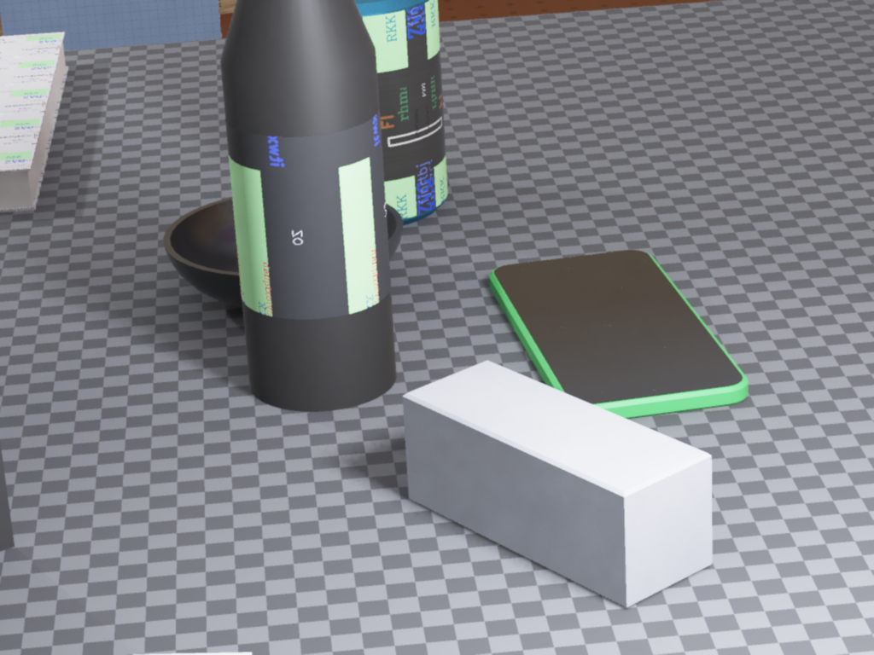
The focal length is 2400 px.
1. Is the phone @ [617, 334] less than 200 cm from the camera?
yes
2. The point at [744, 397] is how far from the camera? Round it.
94 cm
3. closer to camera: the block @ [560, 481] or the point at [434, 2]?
the block @ [560, 481]
